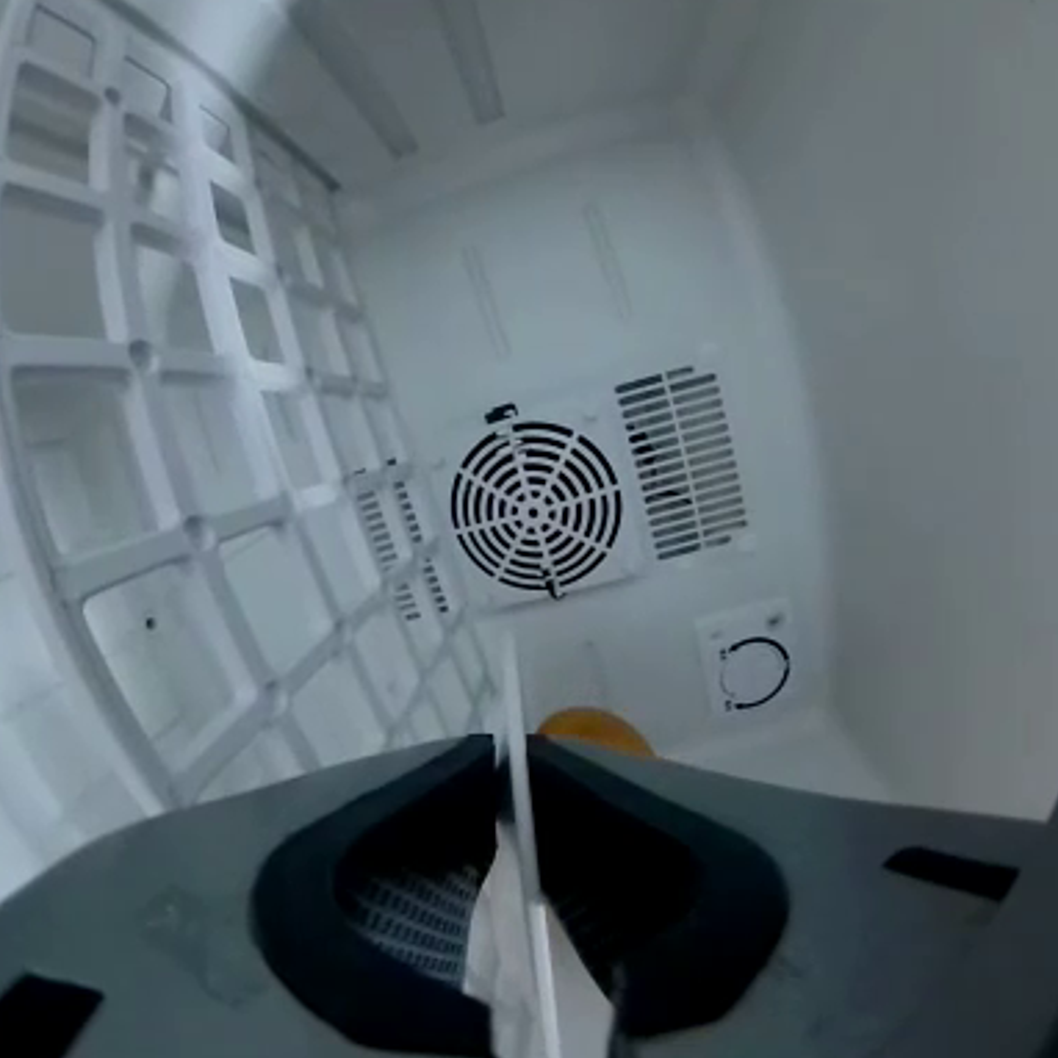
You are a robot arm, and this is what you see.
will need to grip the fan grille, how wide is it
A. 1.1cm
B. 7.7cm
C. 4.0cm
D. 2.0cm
B
